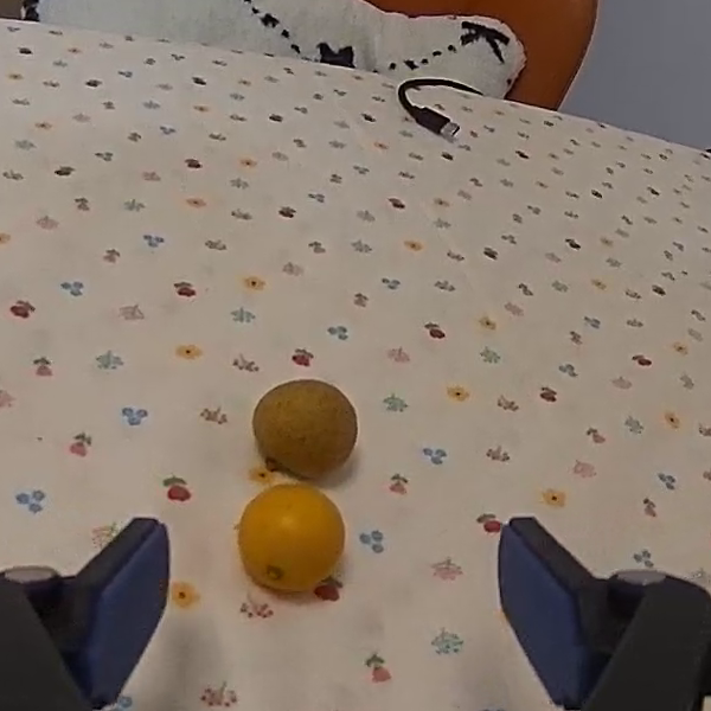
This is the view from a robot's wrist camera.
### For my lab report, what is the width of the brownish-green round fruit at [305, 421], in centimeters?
I'd say 2.7cm.

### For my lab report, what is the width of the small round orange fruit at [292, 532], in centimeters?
I'd say 2.5cm.

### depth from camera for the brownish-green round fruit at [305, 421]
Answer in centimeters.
It's roughly 23.0cm from the lens.

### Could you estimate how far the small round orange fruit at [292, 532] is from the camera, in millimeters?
Around 199mm.

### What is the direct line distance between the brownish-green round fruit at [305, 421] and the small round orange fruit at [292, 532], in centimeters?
Roughly 3.8cm.

